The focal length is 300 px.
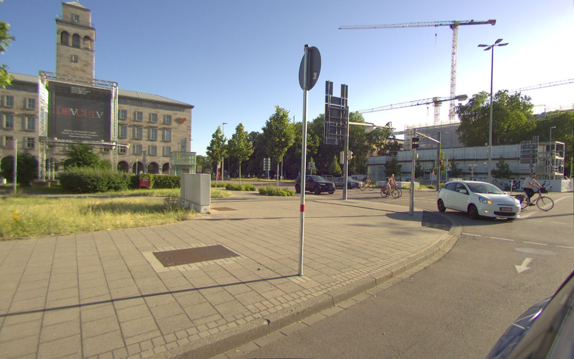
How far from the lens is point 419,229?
27.8 ft

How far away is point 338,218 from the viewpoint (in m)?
10.1

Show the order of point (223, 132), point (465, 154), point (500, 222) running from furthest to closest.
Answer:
1. point (465, 154)
2. point (223, 132)
3. point (500, 222)

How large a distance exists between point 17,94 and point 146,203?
75581 millimetres

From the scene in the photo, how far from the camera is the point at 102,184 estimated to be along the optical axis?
20470mm

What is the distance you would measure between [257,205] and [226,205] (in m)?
1.40

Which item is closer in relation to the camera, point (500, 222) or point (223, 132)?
point (500, 222)

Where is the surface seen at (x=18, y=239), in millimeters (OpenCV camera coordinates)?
(-4945, 1148, 5550)

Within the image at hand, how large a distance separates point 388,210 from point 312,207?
3357mm

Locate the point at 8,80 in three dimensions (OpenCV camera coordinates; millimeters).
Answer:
(-7017, -2359, 7585)

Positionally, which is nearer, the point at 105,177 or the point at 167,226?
the point at 167,226

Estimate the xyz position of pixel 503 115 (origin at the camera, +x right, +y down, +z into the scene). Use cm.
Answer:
(4838, -1287, 6509)

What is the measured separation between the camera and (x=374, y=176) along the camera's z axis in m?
73.1

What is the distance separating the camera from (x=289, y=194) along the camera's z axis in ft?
69.8

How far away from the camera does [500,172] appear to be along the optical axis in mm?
55161

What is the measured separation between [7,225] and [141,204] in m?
4.64

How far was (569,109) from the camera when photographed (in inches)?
2692

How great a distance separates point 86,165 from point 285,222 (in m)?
22.9

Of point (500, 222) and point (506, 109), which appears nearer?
point (500, 222)

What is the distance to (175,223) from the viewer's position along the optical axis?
774cm

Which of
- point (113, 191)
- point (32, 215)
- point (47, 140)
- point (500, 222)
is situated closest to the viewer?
point (32, 215)

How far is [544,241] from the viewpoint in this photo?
289 inches

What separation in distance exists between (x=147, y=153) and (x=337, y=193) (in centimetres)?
6538
